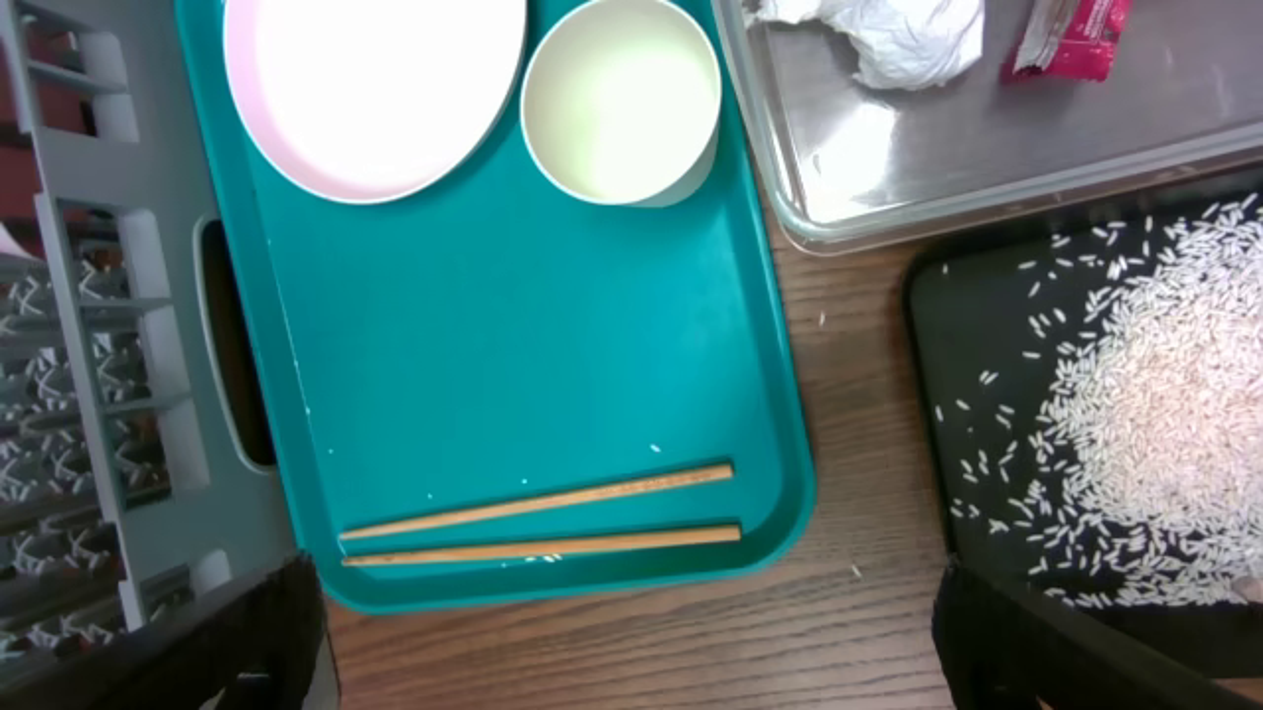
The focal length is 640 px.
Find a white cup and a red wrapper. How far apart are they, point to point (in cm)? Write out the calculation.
White cup: pixel (624, 85), depth ≈ 24.1 cm
Red wrapper: pixel (1068, 48), depth ≈ 22.9 cm
Difference in the image plane ≈ 16.1 cm
Depth difference = 24.1 - 22.9 = 1.2 cm
Distance = √(difference in the image plane² + depth difference²) = √(16.1² + 1.2²) = 16.1 cm
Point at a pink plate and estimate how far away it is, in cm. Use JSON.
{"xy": [370, 79], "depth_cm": 35.5}
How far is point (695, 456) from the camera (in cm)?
32.7
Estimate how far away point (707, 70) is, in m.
0.231
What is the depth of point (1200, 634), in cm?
27.1
